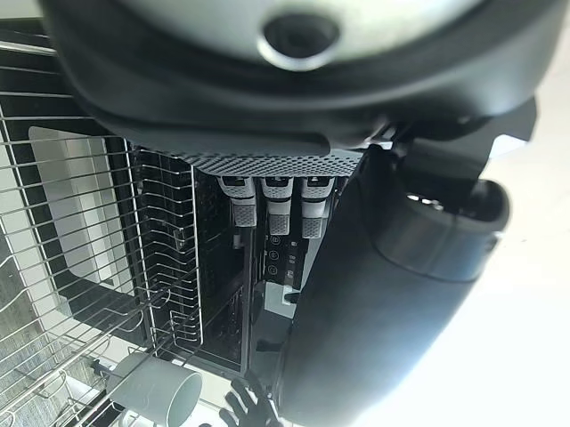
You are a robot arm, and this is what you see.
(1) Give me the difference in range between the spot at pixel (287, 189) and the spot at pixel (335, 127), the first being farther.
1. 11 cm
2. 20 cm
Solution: 1.
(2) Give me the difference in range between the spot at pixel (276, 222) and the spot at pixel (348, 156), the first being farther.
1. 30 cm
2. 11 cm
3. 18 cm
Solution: 2.
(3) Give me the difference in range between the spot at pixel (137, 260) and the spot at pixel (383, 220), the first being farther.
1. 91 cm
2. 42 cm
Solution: 2.
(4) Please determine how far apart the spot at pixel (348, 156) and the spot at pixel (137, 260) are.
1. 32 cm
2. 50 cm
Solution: 2.
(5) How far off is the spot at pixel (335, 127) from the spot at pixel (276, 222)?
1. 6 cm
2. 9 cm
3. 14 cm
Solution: 3.
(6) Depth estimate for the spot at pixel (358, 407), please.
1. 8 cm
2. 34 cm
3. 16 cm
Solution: 1.
